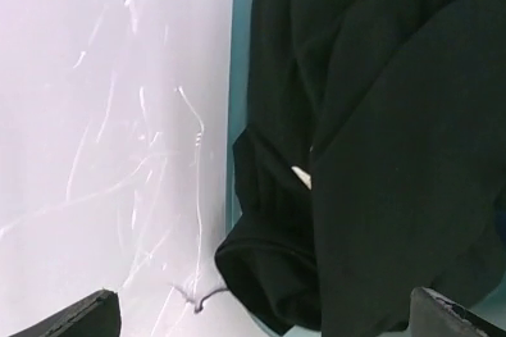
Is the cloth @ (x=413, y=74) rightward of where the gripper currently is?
yep
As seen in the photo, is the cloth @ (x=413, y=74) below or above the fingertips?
above
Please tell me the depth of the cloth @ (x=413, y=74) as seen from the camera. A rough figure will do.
27 centimeters
